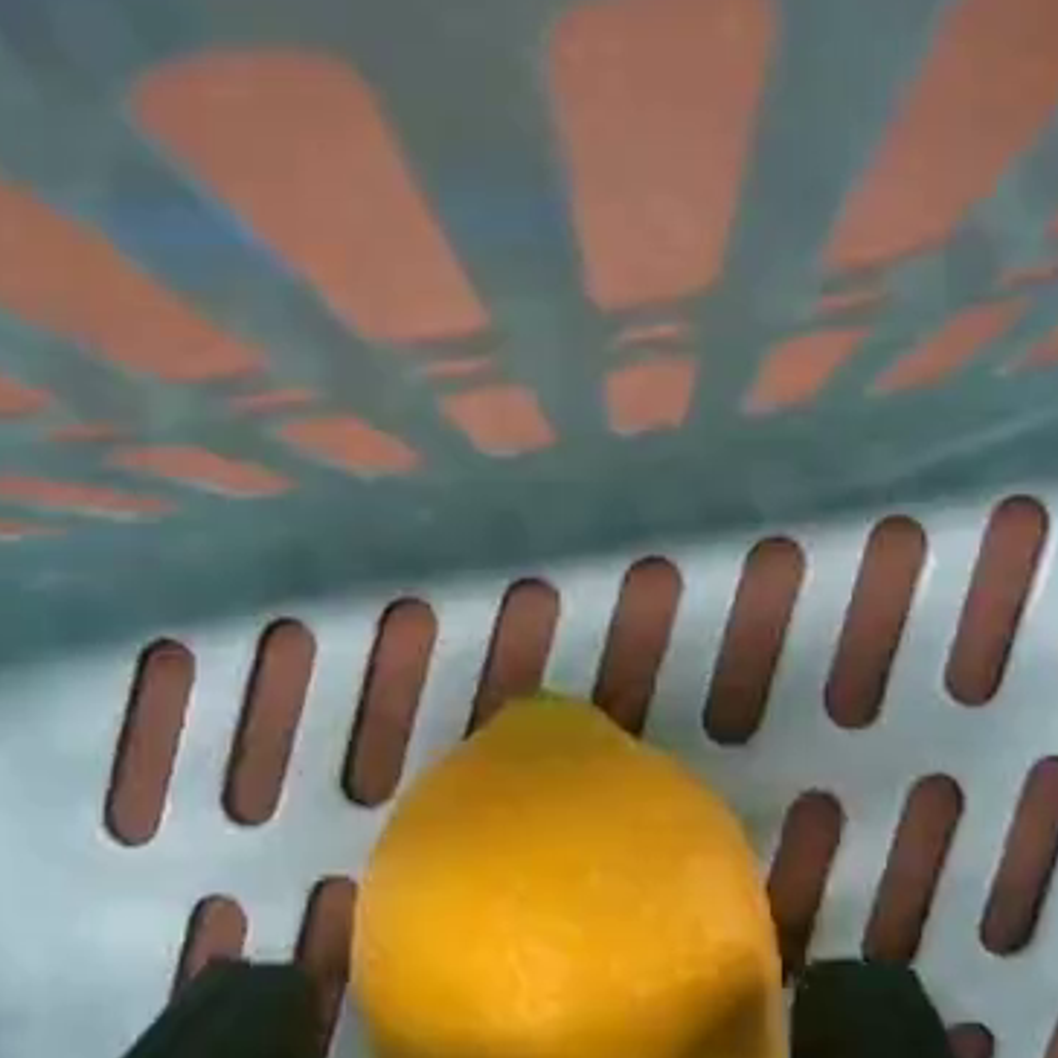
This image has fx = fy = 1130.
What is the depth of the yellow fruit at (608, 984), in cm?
16.1
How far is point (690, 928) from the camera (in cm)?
15.3
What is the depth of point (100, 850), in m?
0.202
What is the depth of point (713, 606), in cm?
19.9
